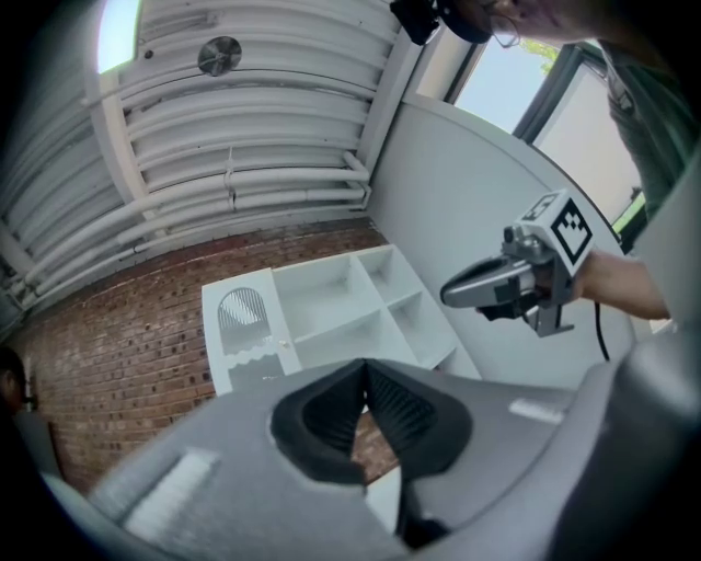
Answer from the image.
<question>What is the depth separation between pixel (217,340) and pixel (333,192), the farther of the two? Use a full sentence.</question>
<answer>The difference in camera distance, pixel (333,192) minus pixel (217,340), is 69.3 cm.</answer>
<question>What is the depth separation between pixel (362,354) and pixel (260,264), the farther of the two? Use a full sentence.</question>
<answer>The difference in camera distance, pixel (260,264) minus pixel (362,354), is 18.7 cm.</answer>
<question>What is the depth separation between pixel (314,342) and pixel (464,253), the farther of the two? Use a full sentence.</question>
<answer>The difference in camera distance, pixel (464,253) minus pixel (314,342), is 22.6 cm.</answer>
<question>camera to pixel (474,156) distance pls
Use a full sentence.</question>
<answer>From where the picture was taken, pixel (474,156) is about 67.3 cm away.</answer>
